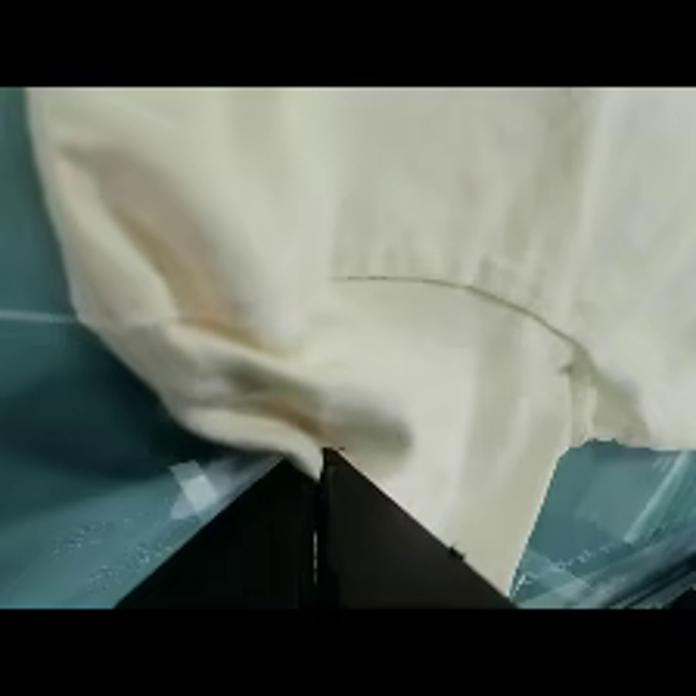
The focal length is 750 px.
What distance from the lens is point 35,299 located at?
0.352 ft

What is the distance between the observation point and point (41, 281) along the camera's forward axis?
106 mm
